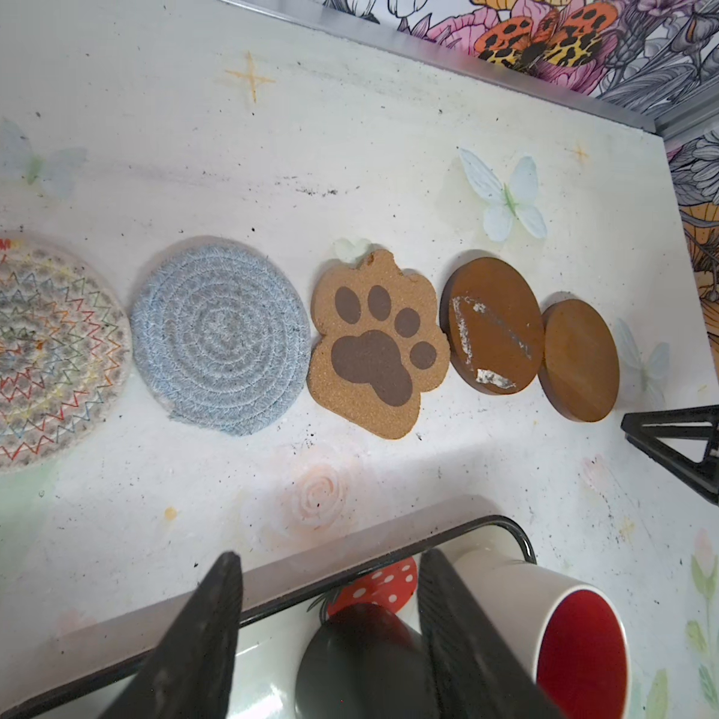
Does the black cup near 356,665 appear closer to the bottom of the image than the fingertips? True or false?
True

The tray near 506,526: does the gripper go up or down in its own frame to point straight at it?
Down

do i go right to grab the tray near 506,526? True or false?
True

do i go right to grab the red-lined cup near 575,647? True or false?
True

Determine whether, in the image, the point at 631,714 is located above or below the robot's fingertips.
Below

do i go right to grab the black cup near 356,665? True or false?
True

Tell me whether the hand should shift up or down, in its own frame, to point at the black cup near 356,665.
Down

